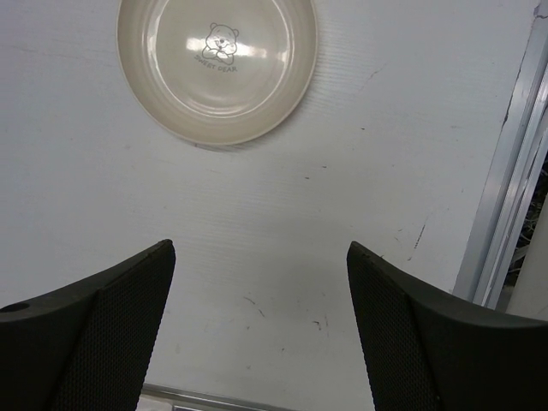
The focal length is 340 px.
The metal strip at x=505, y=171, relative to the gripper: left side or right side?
Should be right.
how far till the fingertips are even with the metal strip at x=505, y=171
Roughly 7.3 in.
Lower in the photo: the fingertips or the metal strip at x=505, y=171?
The fingertips are lower in the photo.
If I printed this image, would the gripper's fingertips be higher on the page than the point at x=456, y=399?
Yes.
